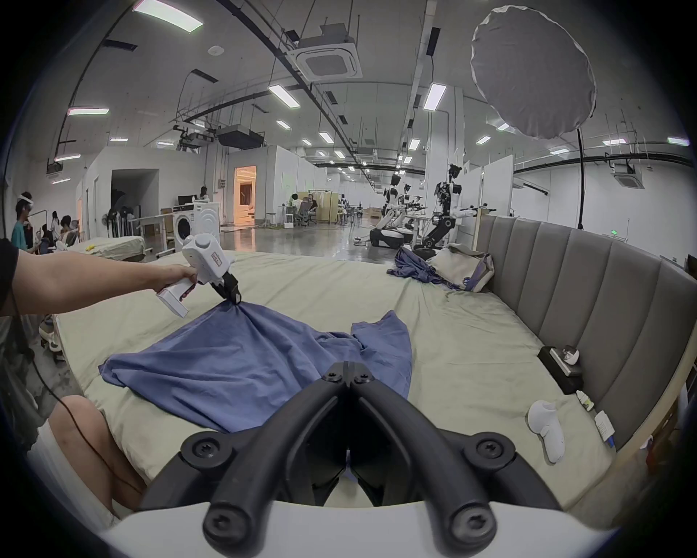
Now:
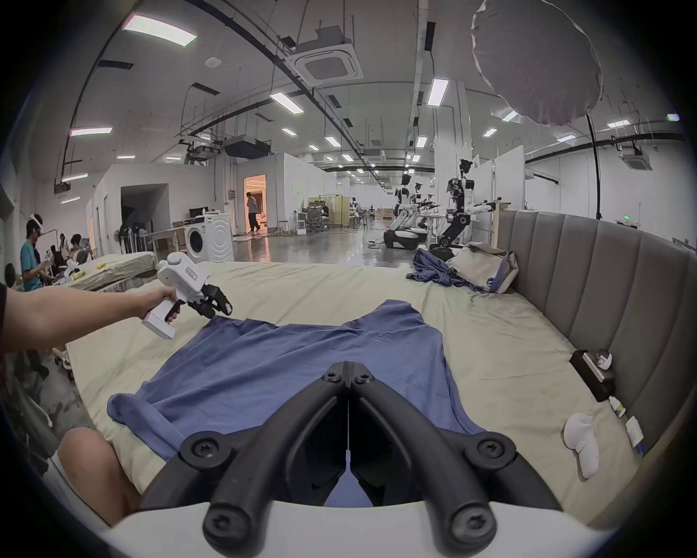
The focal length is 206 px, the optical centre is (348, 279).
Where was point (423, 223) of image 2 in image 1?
[409, 224]
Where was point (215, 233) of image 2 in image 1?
[203, 222]
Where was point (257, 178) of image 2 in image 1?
[248, 169]
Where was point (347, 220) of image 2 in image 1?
[334, 217]
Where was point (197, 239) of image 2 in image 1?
[185, 226]
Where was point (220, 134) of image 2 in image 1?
[215, 122]
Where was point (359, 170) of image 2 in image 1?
[351, 168]
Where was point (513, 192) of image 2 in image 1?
[499, 199]
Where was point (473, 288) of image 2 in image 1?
[450, 286]
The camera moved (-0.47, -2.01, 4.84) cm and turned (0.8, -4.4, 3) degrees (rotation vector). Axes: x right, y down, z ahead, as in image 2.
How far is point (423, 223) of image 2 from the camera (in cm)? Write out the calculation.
Same point in image 1: (409, 224)
Lens distortion: small
Without the rotation = (409, 224) rotated by (-0.8, 4.4, -3) degrees = (423, 222)
Disparity in y = 222 - 223 = -1 px, too small to triangulate
Estimated depth: about 484.0 cm
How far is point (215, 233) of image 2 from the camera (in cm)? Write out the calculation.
Same point in image 1: (203, 222)
Lens distortion: too large to triangulate
Estimated depth: about 267.9 cm
